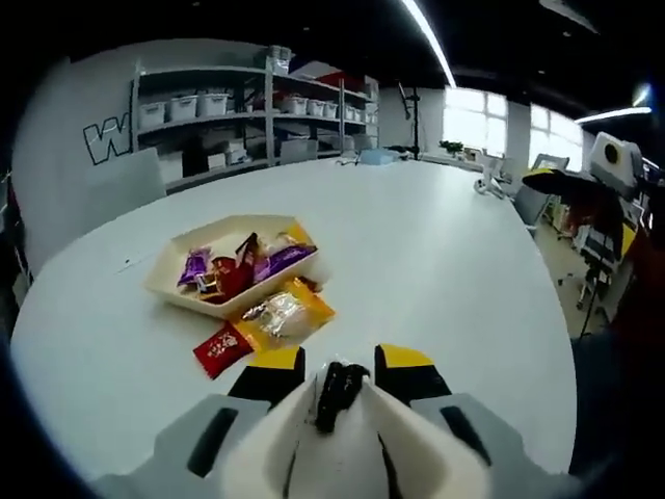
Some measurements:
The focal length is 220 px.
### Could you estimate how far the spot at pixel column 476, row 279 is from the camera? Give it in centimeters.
around 22.3 centimeters

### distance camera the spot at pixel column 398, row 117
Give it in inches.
around 186.8 inches

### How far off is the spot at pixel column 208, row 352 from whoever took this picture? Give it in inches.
around 5.0 inches

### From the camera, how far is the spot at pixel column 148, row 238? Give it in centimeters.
around 33.1 centimeters

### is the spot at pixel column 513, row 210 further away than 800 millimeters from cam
nope

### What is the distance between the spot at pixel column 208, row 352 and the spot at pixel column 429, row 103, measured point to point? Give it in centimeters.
around 608.7 centimeters

